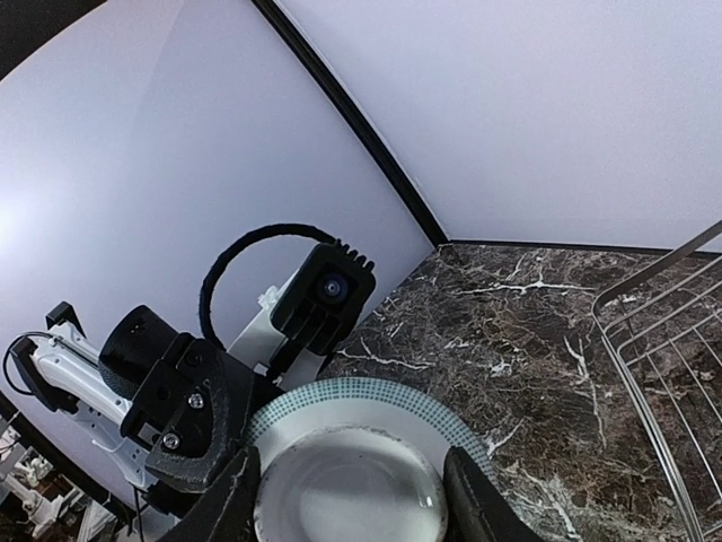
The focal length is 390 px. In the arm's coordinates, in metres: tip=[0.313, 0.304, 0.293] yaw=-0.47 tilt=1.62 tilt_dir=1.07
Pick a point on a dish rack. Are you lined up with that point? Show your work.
Dish rack: at (658, 318)
Spot straight below the gripper: (351, 468)
Gap right in the image: about 0.232 m
Gap up in the image: about 0.231 m
Image right, in the arm's axes = (cos(yaw), sin(yaw)) = (cos(-0.47), sin(-0.47)) = (0.892, -0.453)
Image up, in the arm's axes = (-sin(yaw), cos(yaw)) = (0.453, 0.892)
Move = gap right * image right + gap up * image up = 0.232 * (0.892, -0.453) + 0.231 * (0.453, 0.892) = (0.312, 0.101) m
New position = tip + move = (0.313, 0.304) + (0.312, 0.101) = (0.625, 0.405) m
Distance to move = sqrt(0.312^2 + 0.101^2) = 0.328 m
Lined up (within 0.02 m)? 0.328 >= 0.02, so no
